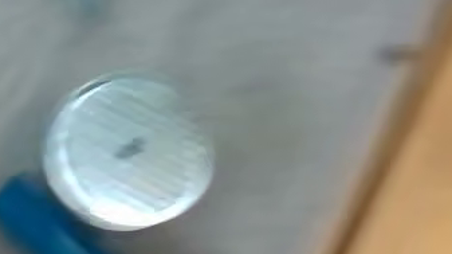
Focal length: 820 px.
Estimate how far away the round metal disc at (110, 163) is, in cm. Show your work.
Physical size ≈ 4.7 cm
Edge pixels: (59, 197), (190, 113)
Apparent size = √((190 - 59)² + (197 - 113)²) = 156 px
Distance = focal length · physical size / apparent size = 820 · 4.7 / 156 = 24.7 cm
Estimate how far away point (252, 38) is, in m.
0.284
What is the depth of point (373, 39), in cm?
29.1
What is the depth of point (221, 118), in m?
0.277
